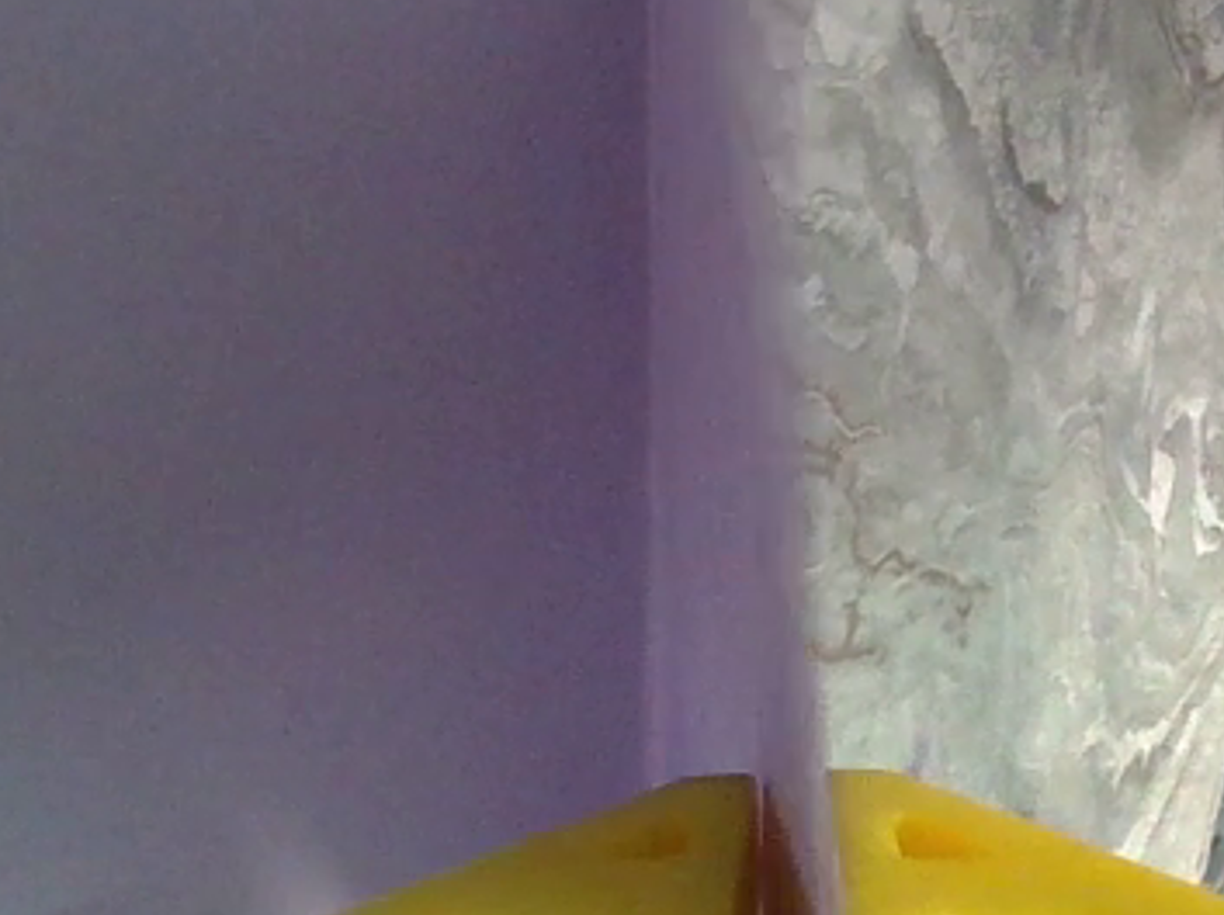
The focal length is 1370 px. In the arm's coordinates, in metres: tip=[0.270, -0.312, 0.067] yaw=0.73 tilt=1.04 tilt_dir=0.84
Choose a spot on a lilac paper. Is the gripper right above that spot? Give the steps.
Lilac paper: at (150, 254)
Where the gripper would land: (323, 656)
Gap right in the image ≈ -0.008 m
Gap up in the image ≈ 0.037 m
Image right, in the arm's axes = (cos(yaw), sin(yaw)) = (cos(0.73), sin(0.73)) = (0.745, 0.667)
Image up, in the arm's axes = (-sin(yaw), cos(yaw)) = (-0.667, 0.745)
Move = gap right × image right + gap up × image up = -0.008 × (0.745, 0.667) + 0.037 × (-0.667, 0.745) = (-0.031, 0.022) m
Goal = tip + move = (0.270, -0.312) + (-0.031, 0.022) = (0.239, -0.290) m
Distance to move = √((-0.031)² + 0.022²) = 0.038 m
Lined up (within 0.02 m)? 0.038 ≥ 0.02, so no
